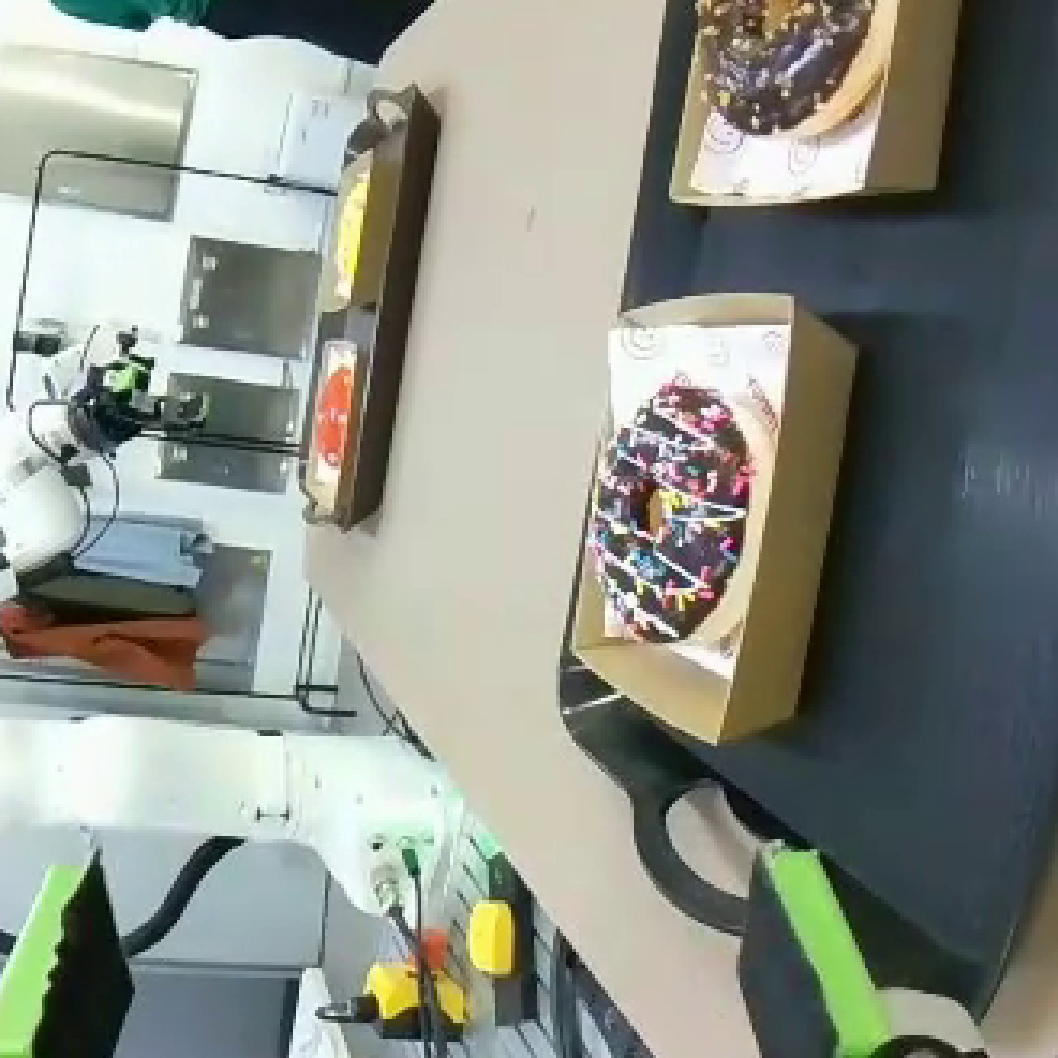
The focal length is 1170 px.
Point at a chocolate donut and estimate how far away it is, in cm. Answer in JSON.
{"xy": [676, 464], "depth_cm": 39.9}
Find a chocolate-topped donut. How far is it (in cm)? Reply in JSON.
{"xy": [783, 14], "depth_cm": 35.0}
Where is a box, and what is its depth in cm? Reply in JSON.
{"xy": [712, 705], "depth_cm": 37.4}
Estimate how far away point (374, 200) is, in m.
0.964
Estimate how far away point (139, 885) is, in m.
4.591
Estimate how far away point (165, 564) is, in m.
4.177
